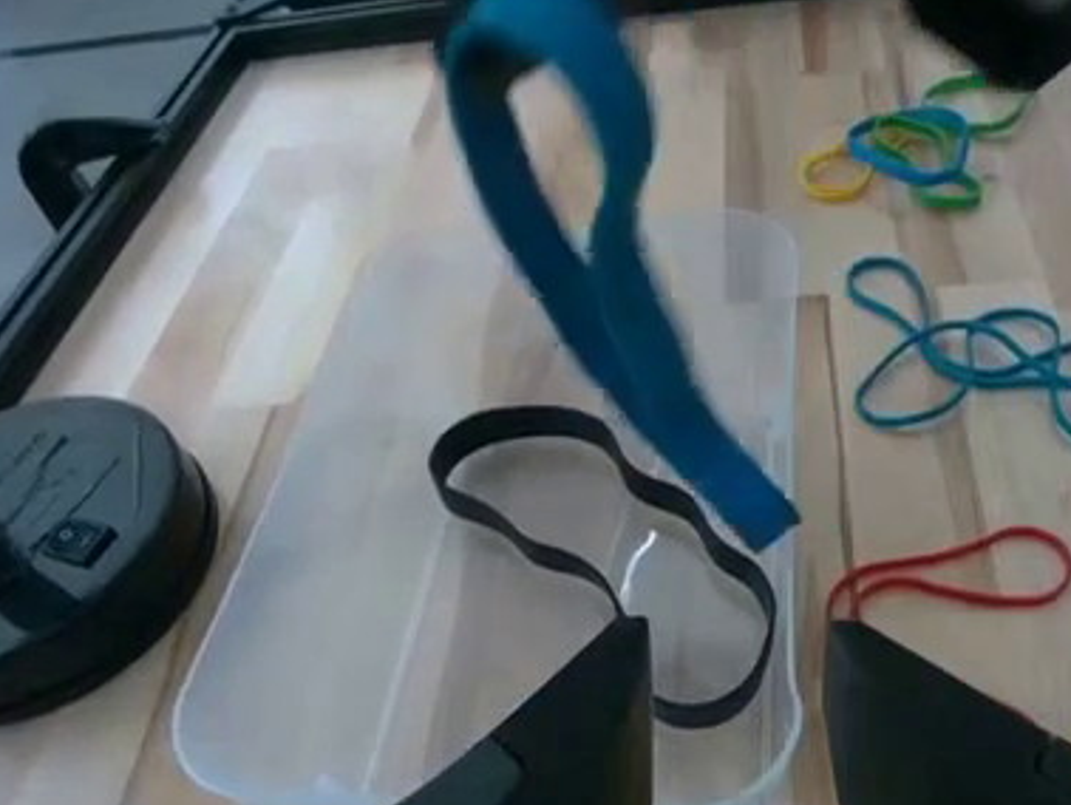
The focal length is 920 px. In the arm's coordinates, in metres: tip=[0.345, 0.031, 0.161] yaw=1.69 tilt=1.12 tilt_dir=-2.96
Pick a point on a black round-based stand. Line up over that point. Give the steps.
Black round-based stand: pixel (9, 573)
Where the gripper would land: below the picture
Error right in the picture ≈ -0.241 m
Error up in the picture ≈ 0.129 m
Picture right, in the arm's axes = (cos(yaw), sin(yaw)) = (cos(1.69), sin(1.69)) = (-0.119, 0.993)
Picture up, in the arm's axes = (-sin(yaw), cos(yaw)) = (-0.993, -0.119)
Move = error right * picture right + error up * picture up = -0.241 * (-0.119, 0.993) + 0.129 * (-0.993, -0.119) = (-0.099, -0.255) m
Target = tip + move = (0.345, 0.031) + (-0.099, -0.255) = (0.246, -0.224) m
Length of the move = sqrt((-0.099)^2 + (-0.255)^2) = 0.274 m
Lined up before moving (within 0.02 m)? 0.274 >= 0.02, so no
